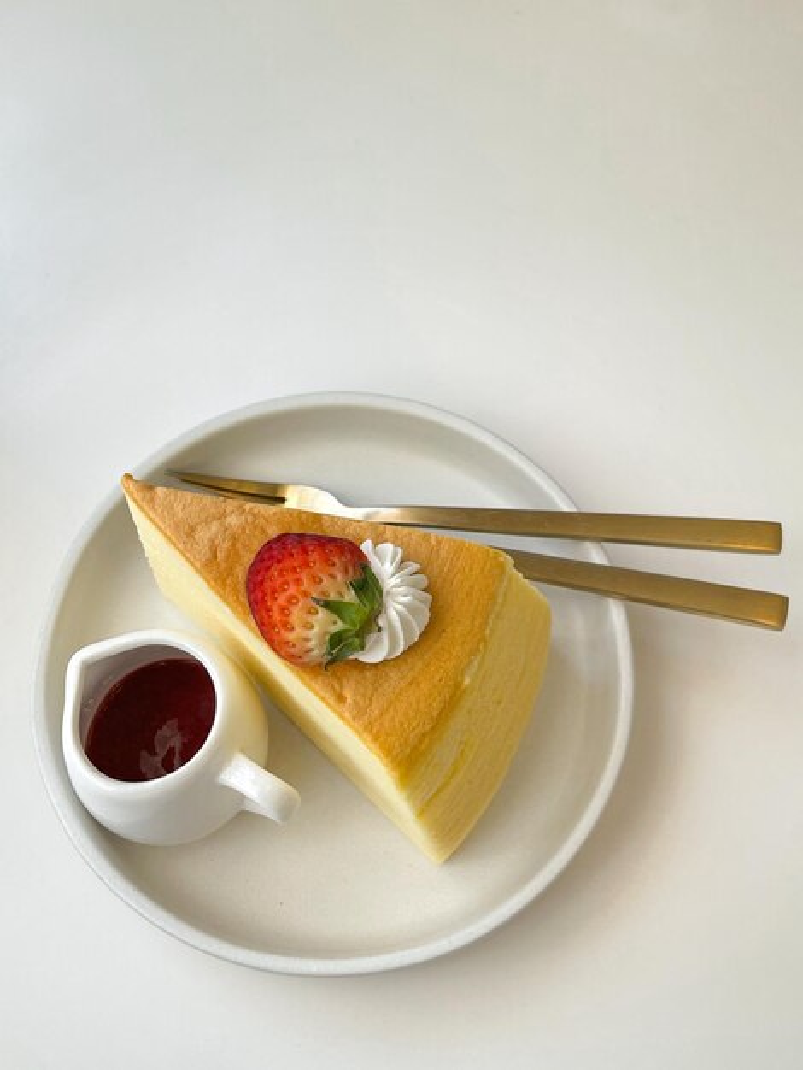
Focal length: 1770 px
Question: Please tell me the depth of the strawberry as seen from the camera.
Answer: roughly 17.9 inches

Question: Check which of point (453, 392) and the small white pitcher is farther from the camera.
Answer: point (453, 392)

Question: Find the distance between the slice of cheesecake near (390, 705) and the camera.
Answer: roughly 18.3 inches

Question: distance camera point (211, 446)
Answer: roughly 21.1 inches

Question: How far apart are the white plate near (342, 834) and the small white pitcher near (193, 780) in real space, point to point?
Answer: roughly 2.1 inches

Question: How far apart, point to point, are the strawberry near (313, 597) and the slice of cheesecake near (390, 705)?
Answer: roughly 1.4 inches

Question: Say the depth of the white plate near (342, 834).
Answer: roughly 19.7 inches

